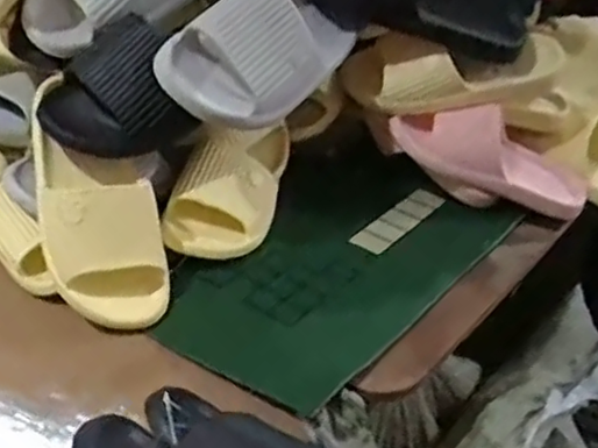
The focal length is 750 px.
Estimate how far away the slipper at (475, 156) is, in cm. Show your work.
Edges: (390, 118), (584, 205)
Real span across the line of sight ≈ 24.9 cm
Apparent span = √((584 - 390)² + (205 - 118)²) = 213 px
Depth = focal length · real span / apparent span = 750 · 24.9 / 213 = 87.7 cm
